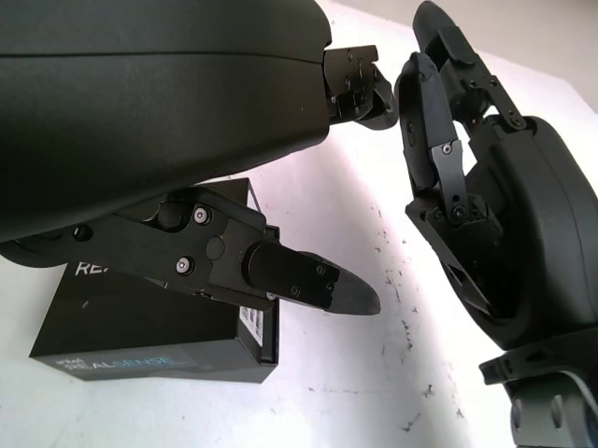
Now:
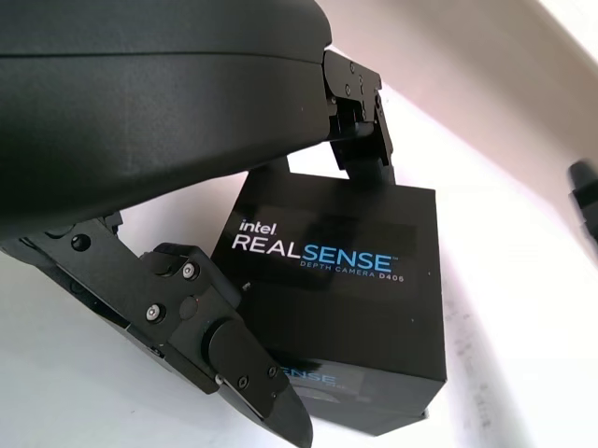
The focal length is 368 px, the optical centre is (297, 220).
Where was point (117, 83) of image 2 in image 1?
on the gripper
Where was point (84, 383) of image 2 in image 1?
out of view
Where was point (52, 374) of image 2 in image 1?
out of view
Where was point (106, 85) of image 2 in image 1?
on the gripper
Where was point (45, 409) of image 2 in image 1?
out of view
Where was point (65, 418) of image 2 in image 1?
out of view
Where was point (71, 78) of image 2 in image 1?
on the gripper
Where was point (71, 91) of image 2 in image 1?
on the gripper
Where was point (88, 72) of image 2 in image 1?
on the gripper
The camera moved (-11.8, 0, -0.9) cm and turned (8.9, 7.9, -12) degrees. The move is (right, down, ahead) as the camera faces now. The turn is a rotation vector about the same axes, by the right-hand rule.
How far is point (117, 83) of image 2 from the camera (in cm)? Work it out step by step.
In image 1: it moves with the camera, so can't triangulate
Depth ≈ 5.0 cm
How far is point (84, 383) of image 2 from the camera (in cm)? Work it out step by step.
In image 1: out of view, so can't triangulate
Depth ≈ 13.9 cm
